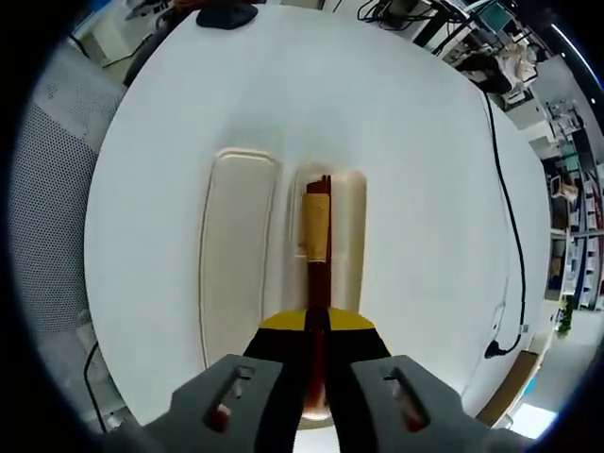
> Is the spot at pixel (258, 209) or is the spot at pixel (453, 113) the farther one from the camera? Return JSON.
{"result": "spot at pixel (453, 113)"}
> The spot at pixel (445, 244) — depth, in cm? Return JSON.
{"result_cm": 17.6}
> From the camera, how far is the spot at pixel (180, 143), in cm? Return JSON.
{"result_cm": 13.6}
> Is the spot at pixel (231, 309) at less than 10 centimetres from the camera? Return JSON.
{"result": false}
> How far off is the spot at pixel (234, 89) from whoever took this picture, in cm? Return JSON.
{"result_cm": 14.9}
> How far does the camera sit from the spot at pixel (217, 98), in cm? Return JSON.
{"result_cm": 14.5}
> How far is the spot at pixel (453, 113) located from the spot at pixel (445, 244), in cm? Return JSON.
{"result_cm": 19.6}
